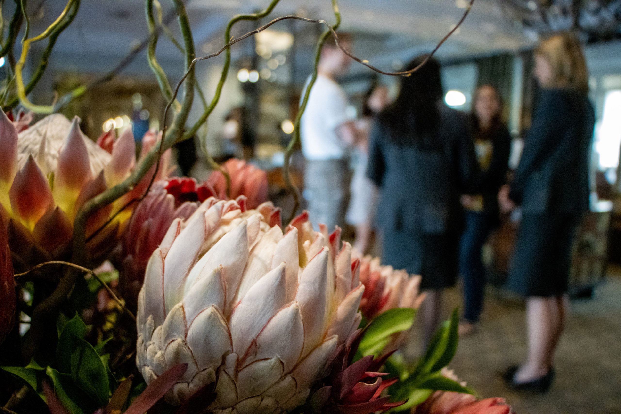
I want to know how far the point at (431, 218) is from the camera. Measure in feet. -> About 9.3 ft.
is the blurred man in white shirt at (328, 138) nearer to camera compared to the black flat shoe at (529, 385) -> No.
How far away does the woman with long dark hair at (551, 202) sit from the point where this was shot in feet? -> About 9.4 ft.
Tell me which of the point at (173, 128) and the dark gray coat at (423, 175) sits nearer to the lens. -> The point at (173, 128).
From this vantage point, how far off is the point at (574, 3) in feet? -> About 11.7 ft.
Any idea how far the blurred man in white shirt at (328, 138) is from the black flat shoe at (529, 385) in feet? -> About 5.7 ft.
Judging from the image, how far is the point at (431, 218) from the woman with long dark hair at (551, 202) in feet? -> About 1.8 ft.
